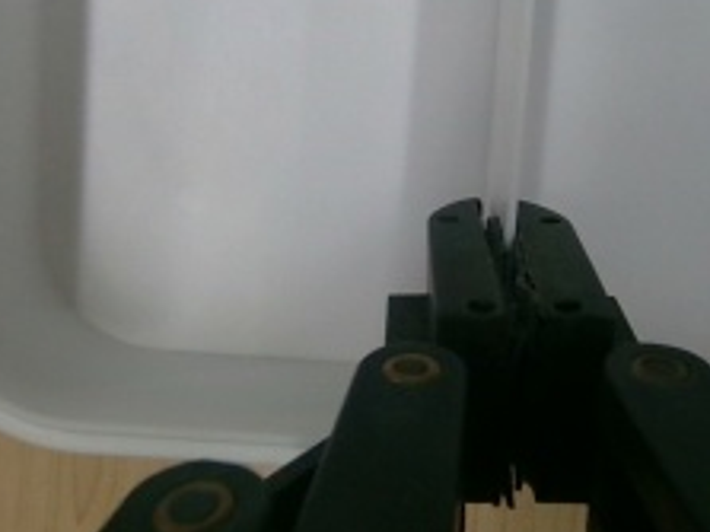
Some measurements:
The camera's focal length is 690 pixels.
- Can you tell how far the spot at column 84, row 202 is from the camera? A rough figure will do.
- 20 cm.
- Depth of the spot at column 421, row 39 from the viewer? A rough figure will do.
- 18 cm.
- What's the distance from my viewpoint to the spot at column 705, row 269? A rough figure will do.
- 18 cm.
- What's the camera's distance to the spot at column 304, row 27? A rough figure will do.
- 18 cm.
